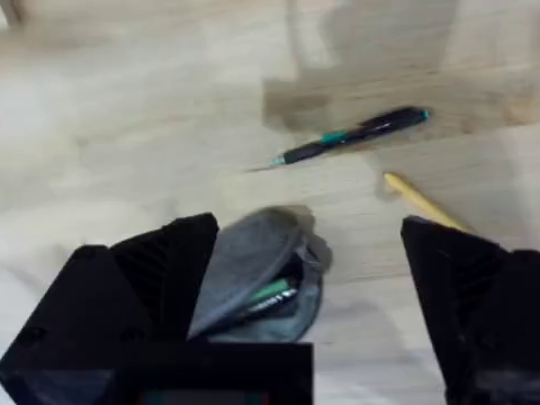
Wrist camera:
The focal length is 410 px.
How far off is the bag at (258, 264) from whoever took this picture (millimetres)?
365 mm.
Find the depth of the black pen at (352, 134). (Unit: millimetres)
346 mm.
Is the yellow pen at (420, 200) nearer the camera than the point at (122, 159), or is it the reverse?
The yellow pen at (420, 200).
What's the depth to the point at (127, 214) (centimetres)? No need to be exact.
44 cm.
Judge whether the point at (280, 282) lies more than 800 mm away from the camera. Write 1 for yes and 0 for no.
0
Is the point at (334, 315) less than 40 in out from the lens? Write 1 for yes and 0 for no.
1
